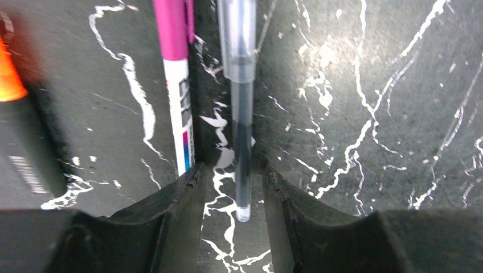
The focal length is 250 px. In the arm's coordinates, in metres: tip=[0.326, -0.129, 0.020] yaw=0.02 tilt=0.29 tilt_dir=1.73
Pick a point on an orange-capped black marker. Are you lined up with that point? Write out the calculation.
Orange-capped black marker: pixel (25, 145)
Where the gripper would land: (233, 168)
Gap right in the image: about -0.111 m
Gap up in the image: about 0.022 m
Image right, in the arm's axes = (cos(yaw), sin(yaw)) = (cos(0.02), sin(0.02)) = (1.000, 0.020)
Image up, in the arm's axes = (-sin(yaw), cos(yaw)) = (-0.020, 1.000)
Move = gap right * image right + gap up * image up = -0.111 * (1.000, 0.020) + 0.022 * (-0.020, 1.000) = (-0.111, 0.020) m
Goal = tip + move = (0.326, -0.129) + (-0.111, 0.020) = (0.215, -0.109) m
Distance to move = sqrt((-0.111)^2 + 0.020^2) = 0.113 m
Lined up (within 0.02 m)? 0.113 >= 0.02, so no
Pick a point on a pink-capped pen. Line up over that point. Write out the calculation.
Pink-capped pen: pixel (173, 11)
Where the gripper would land: (233, 168)
Gap right in the image: about -0.020 m
Gap up in the image: about 0.086 m
Image right, in the arm's axes = (cos(yaw), sin(yaw)) = (cos(0.02), sin(0.02)) = (1.000, 0.020)
Image up, in the arm's axes = (-sin(yaw), cos(yaw)) = (-0.020, 1.000)
Move = gap right * image right + gap up * image up = -0.020 * (1.000, 0.020) + 0.086 * (-0.020, 1.000) = (-0.022, 0.086) m
Goal = tip + move = (0.326, -0.129) + (-0.022, 0.086) = (0.304, -0.043) m
Distance to move = sqrt((-0.022)^2 + 0.086^2) = 0.089 m
Lined up already (within 0.02 m)? 0.089 >= 0.02, so no
